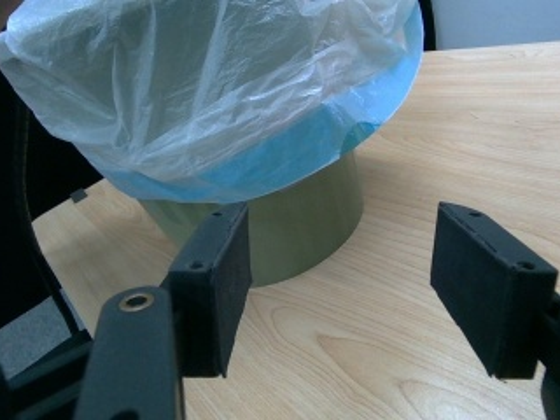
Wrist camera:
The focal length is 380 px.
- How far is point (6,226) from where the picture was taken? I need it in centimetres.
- About 120.1 cm
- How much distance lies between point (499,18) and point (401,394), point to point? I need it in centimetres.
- About 190.3 cm
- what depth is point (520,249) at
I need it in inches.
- About 2.9 in
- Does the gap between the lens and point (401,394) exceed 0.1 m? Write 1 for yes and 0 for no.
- 1
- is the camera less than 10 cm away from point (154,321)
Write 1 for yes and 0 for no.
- 1
